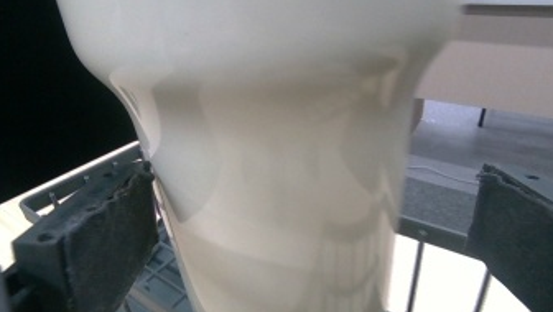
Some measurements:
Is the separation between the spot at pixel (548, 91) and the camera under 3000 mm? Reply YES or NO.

YES

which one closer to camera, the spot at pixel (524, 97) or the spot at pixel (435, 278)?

the spot at pixel (435, 278)

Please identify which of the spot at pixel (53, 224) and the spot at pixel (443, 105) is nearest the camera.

the spot at pixel (53, 224)

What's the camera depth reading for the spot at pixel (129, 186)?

80 mm

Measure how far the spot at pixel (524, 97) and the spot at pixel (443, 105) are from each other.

969 mm

